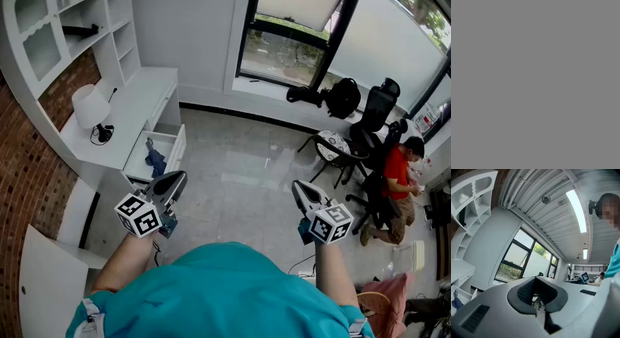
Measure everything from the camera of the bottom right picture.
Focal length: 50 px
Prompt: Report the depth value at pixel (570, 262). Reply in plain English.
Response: Measured from the camera, pixel (570, 262) is 4047 millimeters away.

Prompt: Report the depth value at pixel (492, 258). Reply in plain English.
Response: Measured from the camera, pixel (492, 258) is 1084 millimeters away.

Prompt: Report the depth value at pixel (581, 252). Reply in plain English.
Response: Measured from the camera, pixel (581, 252) is 2552 millimeters away.

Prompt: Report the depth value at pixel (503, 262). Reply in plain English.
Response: Measured from the camera, pixel (503, 262) is 1497 millimeters away.

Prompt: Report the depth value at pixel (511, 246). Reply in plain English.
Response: Measured from the camera, pixel (511, 246) is 1831 millimeters away.

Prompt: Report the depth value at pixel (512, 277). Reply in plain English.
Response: Measured from the camera, pixel (512, 277) is 1745 millimeters away.

